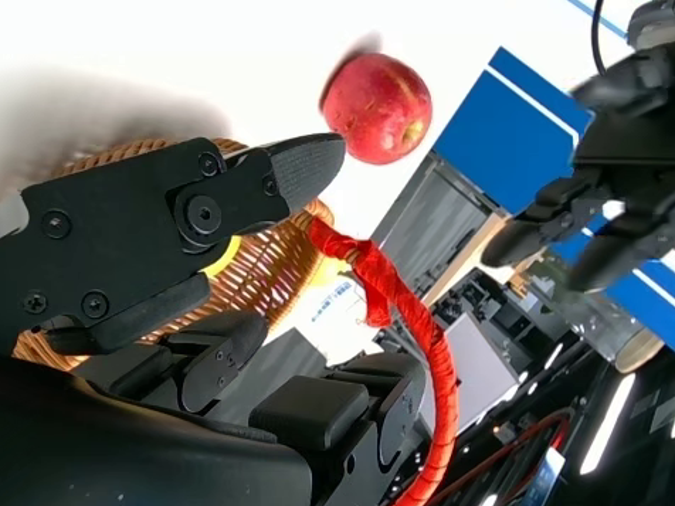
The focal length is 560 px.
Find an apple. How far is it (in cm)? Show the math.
Position in the image: (379, 105)
Endpoints: (344, 63), (412, 150)
Apparent span = sqrt((412 - 344)^2 + (150 - 63)^2) = 110 px
True span ≈ 8.0 cm
Depth = focal length * true span / apparent span = 560 * 8.0 / 110 = 40.7 cm
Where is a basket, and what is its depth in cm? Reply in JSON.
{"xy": [264, 275], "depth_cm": 35.6}
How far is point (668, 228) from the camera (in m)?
0.282
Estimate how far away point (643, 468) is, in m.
3.568
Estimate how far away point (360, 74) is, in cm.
39.6
